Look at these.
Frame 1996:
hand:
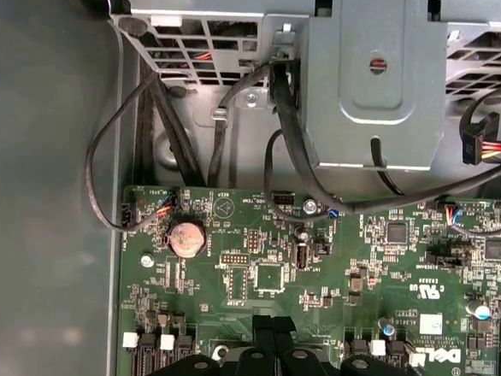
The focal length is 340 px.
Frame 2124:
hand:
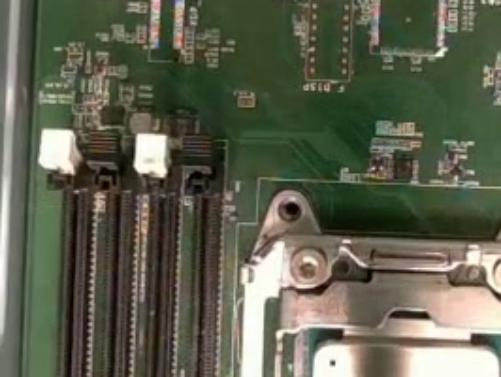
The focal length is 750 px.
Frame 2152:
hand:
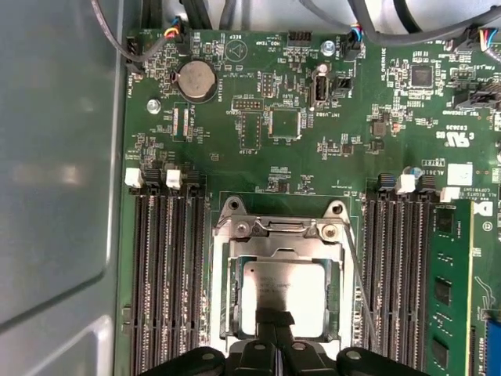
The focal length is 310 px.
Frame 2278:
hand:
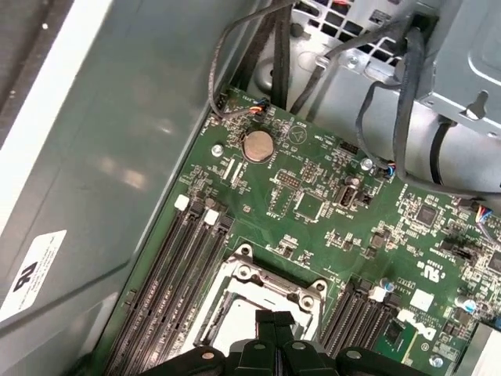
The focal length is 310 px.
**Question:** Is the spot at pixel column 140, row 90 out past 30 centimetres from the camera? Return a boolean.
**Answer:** False

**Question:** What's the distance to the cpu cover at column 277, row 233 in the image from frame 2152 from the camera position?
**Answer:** 16.1 centimetres.

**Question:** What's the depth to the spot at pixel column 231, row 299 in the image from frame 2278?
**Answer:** 20.4 centimetres.

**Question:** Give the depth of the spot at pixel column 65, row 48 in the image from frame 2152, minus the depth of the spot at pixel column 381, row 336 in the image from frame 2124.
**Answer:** -4.7 centimetres.

